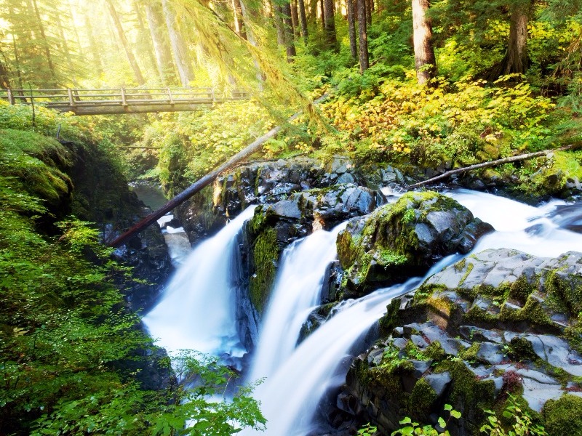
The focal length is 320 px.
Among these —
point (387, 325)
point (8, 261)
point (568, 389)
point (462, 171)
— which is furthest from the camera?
point (462, 171)

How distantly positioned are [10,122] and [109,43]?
3866 cm

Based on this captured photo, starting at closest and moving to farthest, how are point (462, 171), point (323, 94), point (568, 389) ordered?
point (568, 389) < point (462, 171) < point (323, 94)

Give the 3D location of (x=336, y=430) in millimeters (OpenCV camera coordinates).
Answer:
(607, 2841, 4301)

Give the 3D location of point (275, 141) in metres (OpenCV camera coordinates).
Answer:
(-0.60, -2.94, 12.33)

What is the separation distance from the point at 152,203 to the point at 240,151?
24.9ft

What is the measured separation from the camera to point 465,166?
9.21 meters

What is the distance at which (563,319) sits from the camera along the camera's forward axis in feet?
10.5

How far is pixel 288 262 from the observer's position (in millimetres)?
7895

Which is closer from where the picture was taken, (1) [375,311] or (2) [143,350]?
(1) [375,311]

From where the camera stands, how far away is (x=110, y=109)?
46.7 feet

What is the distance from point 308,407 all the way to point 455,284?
2823 mm

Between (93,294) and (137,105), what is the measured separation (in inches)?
439

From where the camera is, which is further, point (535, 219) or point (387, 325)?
point (535, 219)

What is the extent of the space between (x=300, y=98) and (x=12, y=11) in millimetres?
21347

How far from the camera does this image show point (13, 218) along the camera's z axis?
188 inches

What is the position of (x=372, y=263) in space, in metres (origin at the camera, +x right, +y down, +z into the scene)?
(1.50, 0.83, 5.89)

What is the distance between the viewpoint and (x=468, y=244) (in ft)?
18.8

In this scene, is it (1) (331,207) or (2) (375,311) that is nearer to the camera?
(2) (375,311)

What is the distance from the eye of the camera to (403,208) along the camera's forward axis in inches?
236

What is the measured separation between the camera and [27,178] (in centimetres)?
703

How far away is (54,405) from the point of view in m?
3.16

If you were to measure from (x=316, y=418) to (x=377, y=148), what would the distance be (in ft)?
26.2
